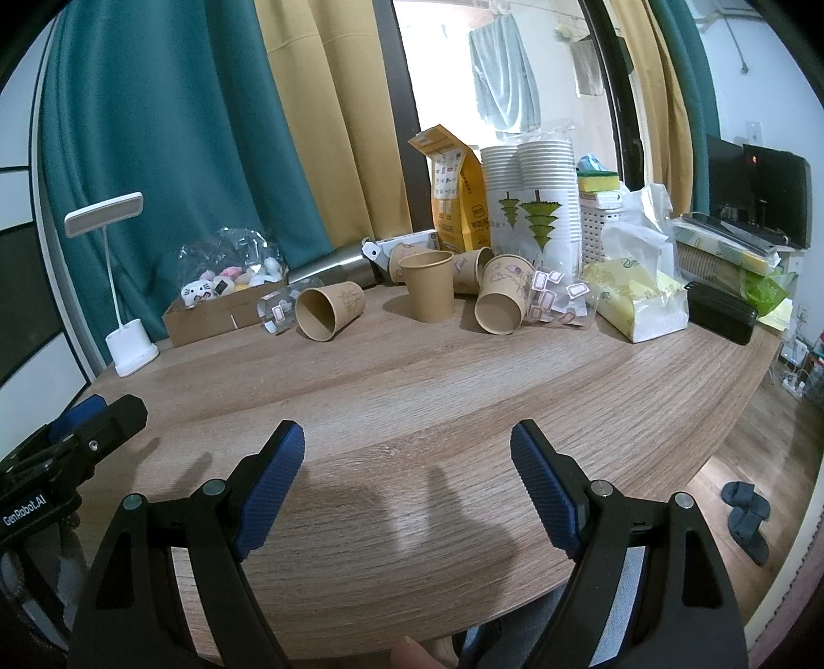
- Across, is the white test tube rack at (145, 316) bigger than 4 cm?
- not in view
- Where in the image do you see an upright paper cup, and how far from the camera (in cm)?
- (428, 286), 37.3 cm
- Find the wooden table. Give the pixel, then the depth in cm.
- (412, 391), 28.6 cm
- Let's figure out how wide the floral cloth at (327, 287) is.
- not in the image
